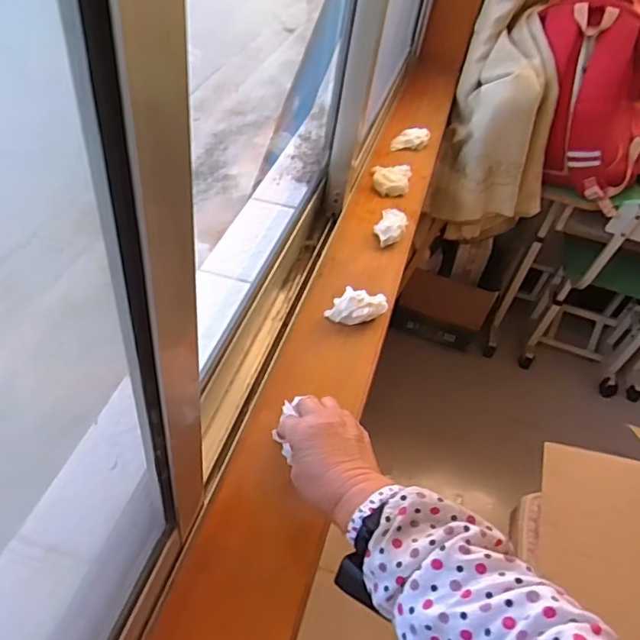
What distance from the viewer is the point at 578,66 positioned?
1.256m

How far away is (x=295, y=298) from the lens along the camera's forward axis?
2.442ft

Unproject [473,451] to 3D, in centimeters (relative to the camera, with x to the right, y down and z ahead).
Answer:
(53.1, 45.4, 191.6)

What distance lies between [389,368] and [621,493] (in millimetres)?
1049

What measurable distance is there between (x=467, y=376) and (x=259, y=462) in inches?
57.53

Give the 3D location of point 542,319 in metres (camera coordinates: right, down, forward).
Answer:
(0.743, -0.001, 1.855)

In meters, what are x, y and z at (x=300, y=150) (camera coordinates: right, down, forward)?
(-0.037, -0.327, 1.069)

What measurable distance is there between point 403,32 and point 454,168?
1.078 ft

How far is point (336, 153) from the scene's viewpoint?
0.807 meters

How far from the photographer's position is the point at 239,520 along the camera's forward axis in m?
0.522

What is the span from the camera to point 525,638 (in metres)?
0.316

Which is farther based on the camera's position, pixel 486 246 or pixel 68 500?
pixel 486 246

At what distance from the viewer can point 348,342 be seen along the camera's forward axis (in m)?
0.709

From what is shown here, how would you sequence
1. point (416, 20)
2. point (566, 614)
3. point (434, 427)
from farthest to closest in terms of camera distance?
point (434, 427) → point (416, 20) → point (566, 614)

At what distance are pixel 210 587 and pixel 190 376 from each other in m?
0.226

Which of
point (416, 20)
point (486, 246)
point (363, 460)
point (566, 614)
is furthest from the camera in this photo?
point (486, 246)

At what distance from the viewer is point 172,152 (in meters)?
0.238

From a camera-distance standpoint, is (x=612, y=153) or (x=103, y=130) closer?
(x=103, y=130)

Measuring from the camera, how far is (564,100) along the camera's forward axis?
1245 mm

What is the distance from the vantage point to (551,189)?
1.417m

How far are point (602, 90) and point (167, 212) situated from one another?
1.330 m

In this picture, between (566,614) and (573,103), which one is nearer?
(566,614)

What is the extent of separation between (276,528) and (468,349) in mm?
1485
